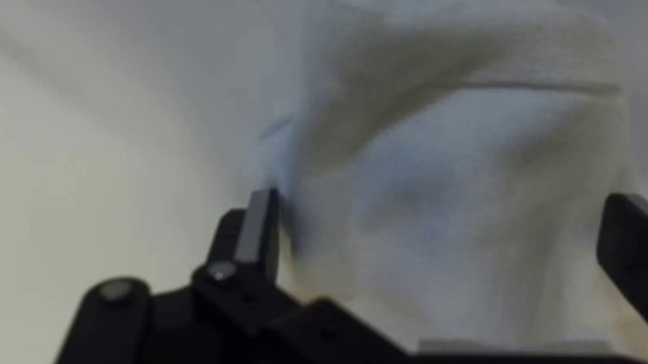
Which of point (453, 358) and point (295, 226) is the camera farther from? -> point (295, 226)
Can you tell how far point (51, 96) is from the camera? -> 17.6 centimeters
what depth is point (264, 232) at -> 13.4 centimeters
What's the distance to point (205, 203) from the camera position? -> 18.8 centimeters
